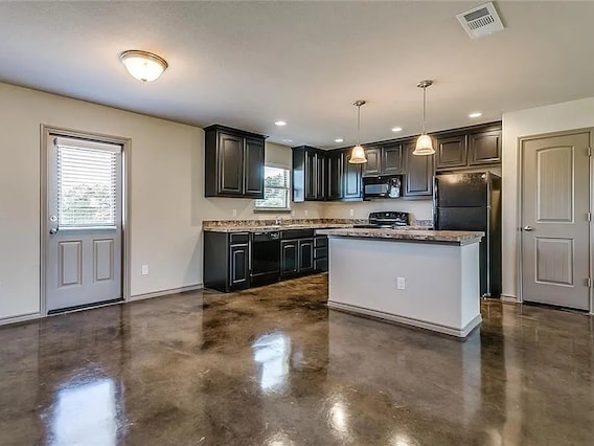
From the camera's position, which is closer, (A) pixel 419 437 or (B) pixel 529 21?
(A) pixel 419 437

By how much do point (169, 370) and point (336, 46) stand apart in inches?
107

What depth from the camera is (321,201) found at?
24.4 feet

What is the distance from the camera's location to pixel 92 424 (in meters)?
1.81

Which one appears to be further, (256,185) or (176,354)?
(256,185)

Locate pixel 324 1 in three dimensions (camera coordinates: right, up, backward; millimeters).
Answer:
(168, 1362, -2144)

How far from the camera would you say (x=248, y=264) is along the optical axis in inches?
205

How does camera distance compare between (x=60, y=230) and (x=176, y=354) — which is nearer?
(x=176, y=354)

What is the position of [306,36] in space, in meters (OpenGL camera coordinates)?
(0.07, 1.37, -2.55)

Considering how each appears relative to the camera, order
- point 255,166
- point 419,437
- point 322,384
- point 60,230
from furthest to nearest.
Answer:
point 255,166 → point 60,230 → point 322,384 → point 419,437

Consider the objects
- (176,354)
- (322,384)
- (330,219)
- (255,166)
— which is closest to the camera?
(322,384)

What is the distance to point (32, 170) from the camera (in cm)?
359

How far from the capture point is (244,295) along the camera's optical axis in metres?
4.77

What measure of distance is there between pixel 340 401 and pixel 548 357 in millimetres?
1832

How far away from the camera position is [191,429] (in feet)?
5.85

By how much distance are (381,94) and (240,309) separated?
9.58 feet

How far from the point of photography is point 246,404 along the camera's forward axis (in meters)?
2.03

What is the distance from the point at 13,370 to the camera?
7.92 ft

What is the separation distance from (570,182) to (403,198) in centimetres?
234

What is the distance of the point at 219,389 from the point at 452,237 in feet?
7.58

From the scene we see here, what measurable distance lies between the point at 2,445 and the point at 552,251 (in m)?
5.31

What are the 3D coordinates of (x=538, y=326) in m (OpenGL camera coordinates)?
(2.41, -1.03, -3.57)

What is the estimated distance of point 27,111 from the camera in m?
3.54
